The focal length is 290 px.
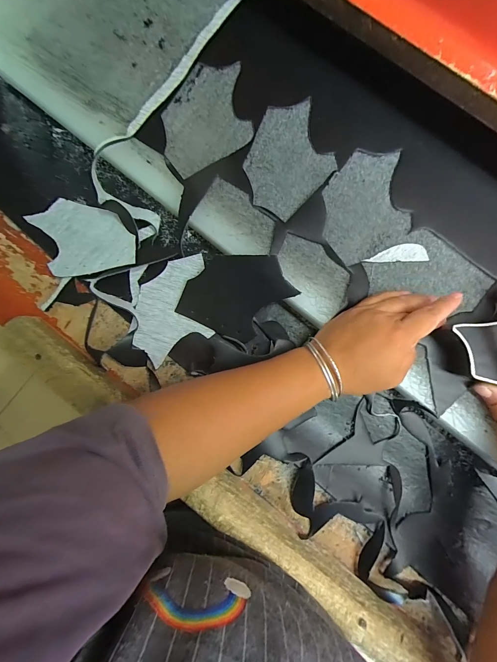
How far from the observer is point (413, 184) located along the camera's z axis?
1.053ft

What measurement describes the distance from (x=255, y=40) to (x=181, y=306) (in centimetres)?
32.0

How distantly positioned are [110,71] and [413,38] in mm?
322

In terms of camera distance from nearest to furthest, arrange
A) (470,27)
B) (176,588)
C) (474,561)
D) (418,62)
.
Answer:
(176,588) < (470,27) < (418,62) < (474,561)

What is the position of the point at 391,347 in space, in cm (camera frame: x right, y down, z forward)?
(12.7, 1.4, 25.7)

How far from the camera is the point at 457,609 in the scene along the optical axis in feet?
1.015

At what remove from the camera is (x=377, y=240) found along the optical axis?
322 millimetres

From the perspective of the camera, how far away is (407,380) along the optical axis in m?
0.313

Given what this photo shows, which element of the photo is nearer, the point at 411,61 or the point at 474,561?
the point at 411,61

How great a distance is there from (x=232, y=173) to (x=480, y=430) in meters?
0.388

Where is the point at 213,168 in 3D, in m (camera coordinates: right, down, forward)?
(-0.040, -0.187, 0.332)

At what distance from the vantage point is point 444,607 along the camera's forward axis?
12.00 inches

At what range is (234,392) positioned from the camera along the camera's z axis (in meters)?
0.265

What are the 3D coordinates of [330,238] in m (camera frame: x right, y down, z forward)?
(0.092, -0.104, 0.323)

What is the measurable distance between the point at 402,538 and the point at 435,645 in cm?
10.9

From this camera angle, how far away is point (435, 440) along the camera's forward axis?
1.120 ft

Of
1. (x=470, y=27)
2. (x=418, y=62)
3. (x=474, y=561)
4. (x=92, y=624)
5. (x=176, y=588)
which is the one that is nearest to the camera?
(x=92, y=624)

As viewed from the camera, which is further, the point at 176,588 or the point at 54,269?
the point at 54,269

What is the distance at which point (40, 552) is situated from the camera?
0.137 m

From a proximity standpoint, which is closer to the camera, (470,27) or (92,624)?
(92,624)

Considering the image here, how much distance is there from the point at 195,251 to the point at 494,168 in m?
0.344

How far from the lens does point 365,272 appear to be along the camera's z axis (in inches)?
12.61

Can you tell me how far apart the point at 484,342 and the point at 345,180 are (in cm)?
23.7
